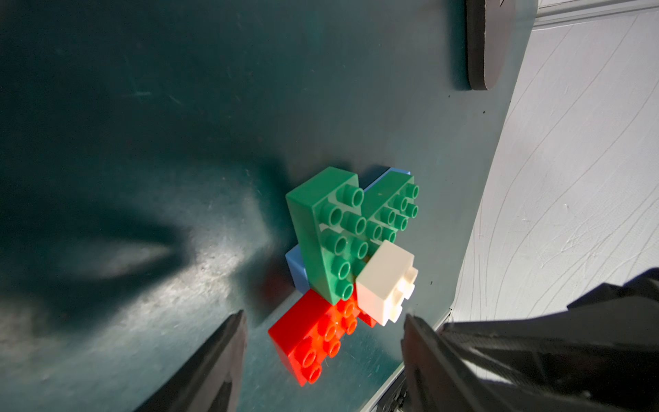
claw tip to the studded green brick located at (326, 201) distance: 5 cm
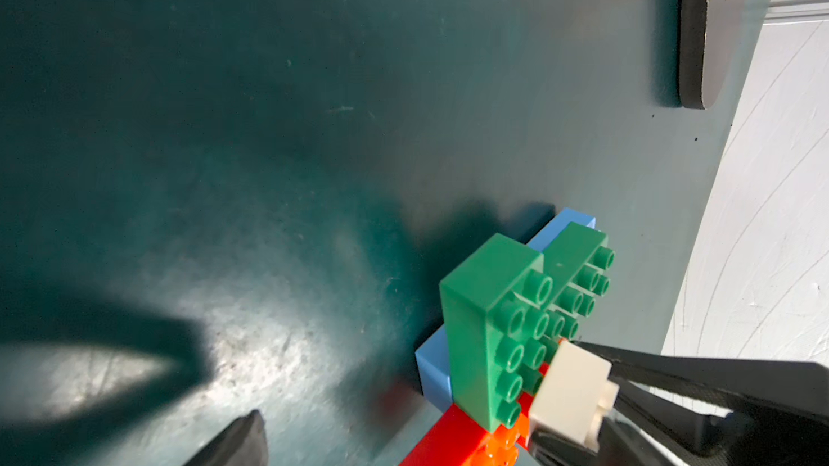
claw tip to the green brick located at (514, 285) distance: 5 cm
